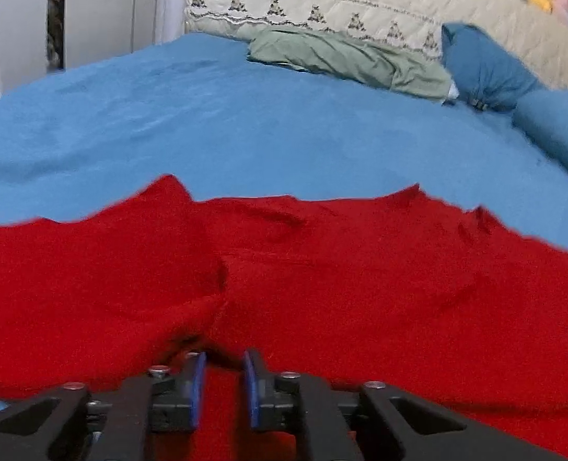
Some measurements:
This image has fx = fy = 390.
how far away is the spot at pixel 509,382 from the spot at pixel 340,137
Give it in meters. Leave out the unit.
0.406
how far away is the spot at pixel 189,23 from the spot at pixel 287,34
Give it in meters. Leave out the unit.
0.557
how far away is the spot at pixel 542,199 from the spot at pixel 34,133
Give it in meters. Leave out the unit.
0.725
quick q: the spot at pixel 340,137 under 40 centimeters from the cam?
No
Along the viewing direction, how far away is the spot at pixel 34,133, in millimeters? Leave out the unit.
353
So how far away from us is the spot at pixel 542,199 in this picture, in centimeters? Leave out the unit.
53.5
